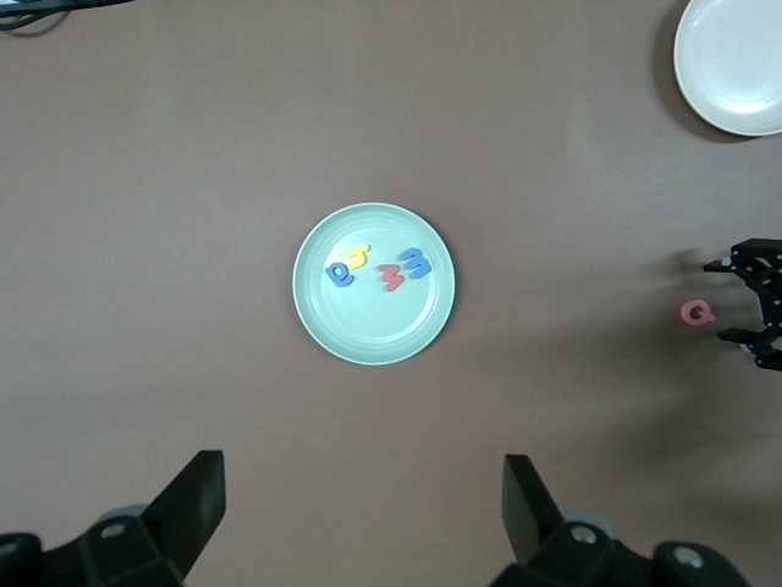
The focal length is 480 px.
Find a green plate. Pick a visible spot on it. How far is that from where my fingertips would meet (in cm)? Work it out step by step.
Where the fingertips would meet: pixel (365, 477), depth ≈ 16.4 cm
Green plate: pixel (370, 317), depth ≈ 60.2 cm
Forward = object depth − fingertip depth = 60.2 − 16.4 = 43.8 cm
Right of the fingertips ≈ -2.0 cm
Down from the fingertips ≈ -3.9 cm
Total distance = √(forward² + right² + down²) = √(43.8² + (-2.0)² + (-3.9)²) = 44.0 cm
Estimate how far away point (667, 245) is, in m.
0.587
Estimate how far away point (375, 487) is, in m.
0.629
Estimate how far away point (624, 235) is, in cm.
58.8
